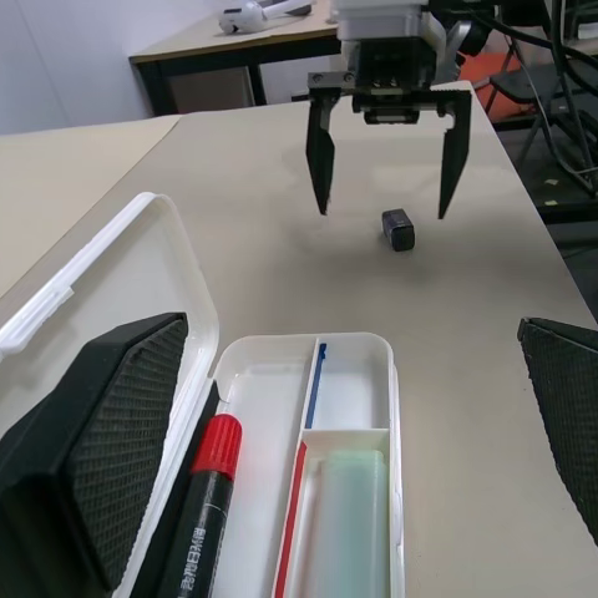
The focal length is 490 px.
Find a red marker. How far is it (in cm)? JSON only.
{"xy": [189, 569], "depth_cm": 15.2}
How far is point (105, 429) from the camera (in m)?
0.064
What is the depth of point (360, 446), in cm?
19.1
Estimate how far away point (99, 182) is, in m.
0.505
